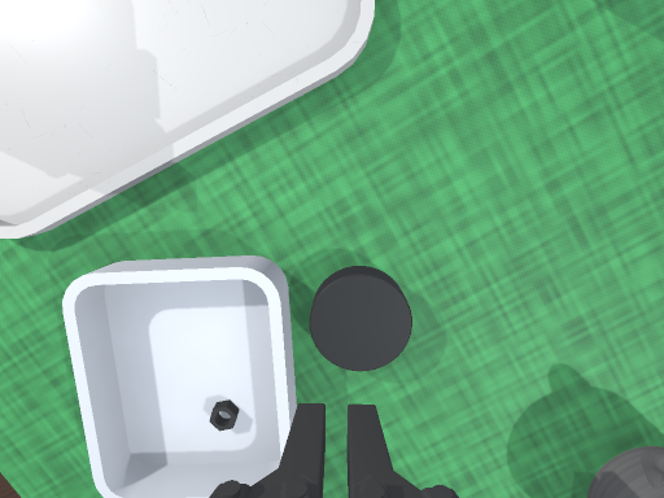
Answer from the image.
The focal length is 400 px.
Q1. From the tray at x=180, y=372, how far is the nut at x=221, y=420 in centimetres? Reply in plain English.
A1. As the crow flies, the tray at x=180, y=372 to the nut at x=221, y=420 is 4.2 cm.

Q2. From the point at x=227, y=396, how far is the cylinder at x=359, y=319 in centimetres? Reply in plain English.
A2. As the crow flies, the point at x=227, y=396 to the cylinder at x=359, y=319 is 10.8 cm.

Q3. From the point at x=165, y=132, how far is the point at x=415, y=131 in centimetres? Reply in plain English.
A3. As the crow flies, the point at x=165, y=132 to the point at x=415, y=131 is 14.7 cm.

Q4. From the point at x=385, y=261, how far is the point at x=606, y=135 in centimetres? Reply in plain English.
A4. As the crow flies, the point at x=385, y=261 to the point at x=606, y=135 is 14.7 cm.

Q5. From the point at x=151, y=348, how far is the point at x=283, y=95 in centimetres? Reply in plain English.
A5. As the crow flies, the point at x=151, y=348 to the point at x=283, y=95 is 17.9 cm.

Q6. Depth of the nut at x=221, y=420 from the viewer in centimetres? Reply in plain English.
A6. The camera depth at the nut at x=221, y=420 is 26.3 cm.

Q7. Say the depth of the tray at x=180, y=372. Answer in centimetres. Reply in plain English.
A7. The distance from the camera to the tray at x=180, y=372 is 26.1 cm.

